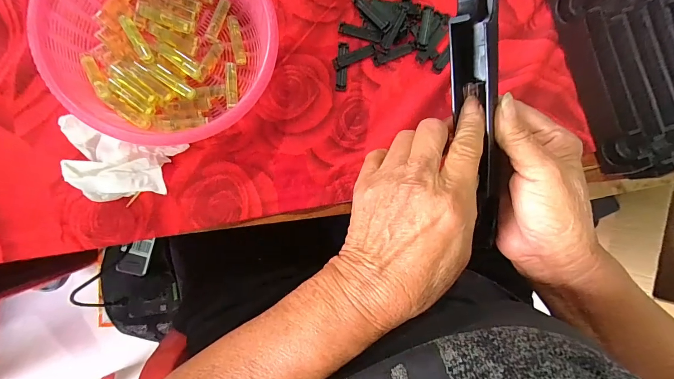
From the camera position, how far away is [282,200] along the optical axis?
30.1 centimetres

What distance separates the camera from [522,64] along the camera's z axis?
33.6 centimetres

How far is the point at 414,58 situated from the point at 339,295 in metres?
0.239

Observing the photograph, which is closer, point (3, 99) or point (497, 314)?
point (497, 314)

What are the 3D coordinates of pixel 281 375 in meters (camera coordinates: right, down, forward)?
(-0.032, 0.107, 0.190)

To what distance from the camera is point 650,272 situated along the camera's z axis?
2.290 ft

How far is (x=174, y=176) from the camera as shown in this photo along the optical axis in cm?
28.6

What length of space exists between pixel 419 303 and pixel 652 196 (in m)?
0.793

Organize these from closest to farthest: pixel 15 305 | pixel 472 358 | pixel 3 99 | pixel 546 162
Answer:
pixel 472 358 < pixel 546 162 < pixel 3 99 < pixel 15 305

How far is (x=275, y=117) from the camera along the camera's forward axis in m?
0.299

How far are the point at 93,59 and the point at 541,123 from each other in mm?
350

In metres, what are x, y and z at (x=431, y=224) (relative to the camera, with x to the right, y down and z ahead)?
(0.056, 0.020, 0.195)

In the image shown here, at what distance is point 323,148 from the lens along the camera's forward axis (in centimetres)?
31.0

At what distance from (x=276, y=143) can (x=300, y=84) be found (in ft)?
0.196

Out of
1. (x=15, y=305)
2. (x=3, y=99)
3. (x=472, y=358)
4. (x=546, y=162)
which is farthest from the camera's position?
(x=15, y=305)

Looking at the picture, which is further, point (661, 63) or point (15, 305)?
point (15, 305)

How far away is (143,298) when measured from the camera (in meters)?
0.586

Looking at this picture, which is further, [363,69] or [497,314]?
[363,69]

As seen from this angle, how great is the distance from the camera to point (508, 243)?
0.817 ft

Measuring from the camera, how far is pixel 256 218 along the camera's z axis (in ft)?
0.979

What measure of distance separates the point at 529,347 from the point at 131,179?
27.8cm

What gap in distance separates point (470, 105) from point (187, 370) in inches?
9.99

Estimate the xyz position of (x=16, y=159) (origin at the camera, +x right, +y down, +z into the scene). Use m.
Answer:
(-0.264, -0.025, 0.273)
